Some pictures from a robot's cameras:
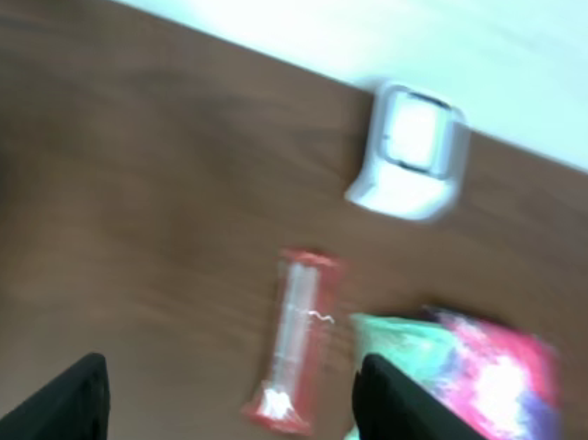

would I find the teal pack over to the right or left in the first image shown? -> right
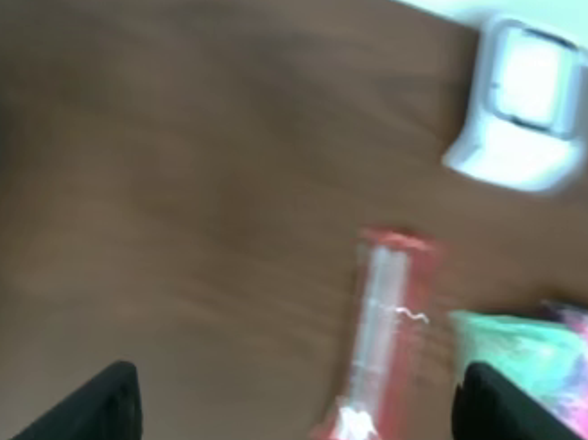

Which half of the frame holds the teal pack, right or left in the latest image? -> right
